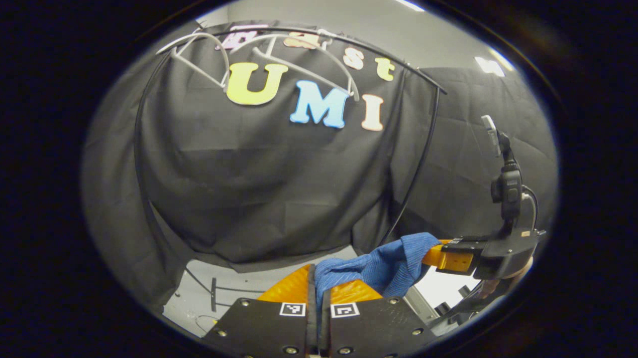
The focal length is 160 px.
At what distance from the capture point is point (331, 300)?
7.3cm

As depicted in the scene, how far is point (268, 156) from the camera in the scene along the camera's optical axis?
0.796 meters

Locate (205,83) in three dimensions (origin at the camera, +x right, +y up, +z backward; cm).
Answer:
(-60.1, 58.5, -53.7)

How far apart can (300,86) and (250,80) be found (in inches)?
11.25

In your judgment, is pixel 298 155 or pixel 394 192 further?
pixel 394 192

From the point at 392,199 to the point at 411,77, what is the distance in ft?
3.624

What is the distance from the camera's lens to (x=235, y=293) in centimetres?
73.8

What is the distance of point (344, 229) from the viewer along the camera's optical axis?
1.168 meters

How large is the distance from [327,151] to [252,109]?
0.491 metres

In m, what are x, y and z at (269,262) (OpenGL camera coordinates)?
(-0.390, -0.741, -1.045)

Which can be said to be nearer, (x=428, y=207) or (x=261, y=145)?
(x=261, y=145)

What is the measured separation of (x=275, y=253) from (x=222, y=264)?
494mm

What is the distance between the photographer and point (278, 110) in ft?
2.447

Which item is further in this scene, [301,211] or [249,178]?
[301,211]

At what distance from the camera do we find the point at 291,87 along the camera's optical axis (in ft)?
2.420

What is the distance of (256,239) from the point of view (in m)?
0.950

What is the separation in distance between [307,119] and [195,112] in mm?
632

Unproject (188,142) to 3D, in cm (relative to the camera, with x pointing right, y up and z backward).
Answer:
(-66.6, 21.9, -59.4)

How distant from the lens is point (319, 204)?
98.8cm

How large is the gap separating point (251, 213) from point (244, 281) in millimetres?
654

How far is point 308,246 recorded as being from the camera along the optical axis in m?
1.118
